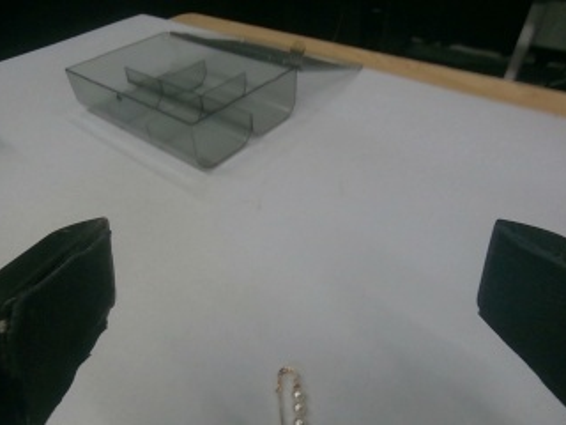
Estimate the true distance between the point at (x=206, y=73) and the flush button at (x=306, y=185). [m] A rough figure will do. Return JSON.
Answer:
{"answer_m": null}
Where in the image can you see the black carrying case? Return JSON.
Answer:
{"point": null}
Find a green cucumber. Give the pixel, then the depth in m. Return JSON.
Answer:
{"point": null, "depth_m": null}
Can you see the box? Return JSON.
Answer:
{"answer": true}
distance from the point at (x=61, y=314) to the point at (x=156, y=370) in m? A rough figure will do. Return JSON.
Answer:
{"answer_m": 0.13}
